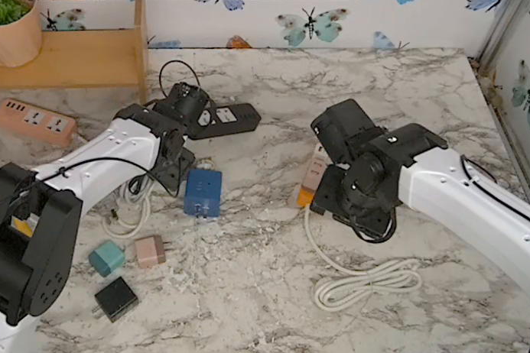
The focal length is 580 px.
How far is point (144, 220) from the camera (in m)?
0.98
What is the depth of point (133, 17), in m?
1.00
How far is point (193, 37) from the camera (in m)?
1.27
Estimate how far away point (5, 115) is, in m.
1.10
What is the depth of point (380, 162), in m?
0.62
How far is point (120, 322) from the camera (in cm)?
88.3
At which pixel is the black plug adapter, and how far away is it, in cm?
(115, 298), 88.6 cm
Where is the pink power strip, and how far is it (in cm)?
(43, 121), 108.9 cm
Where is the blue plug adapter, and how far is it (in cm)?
(203, 192), 97.0 cm
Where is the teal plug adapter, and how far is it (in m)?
(107, 257), 0.927 m
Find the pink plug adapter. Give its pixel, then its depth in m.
(149, 251), 0.928 m
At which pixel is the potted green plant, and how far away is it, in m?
(4, 21), 1.034 m
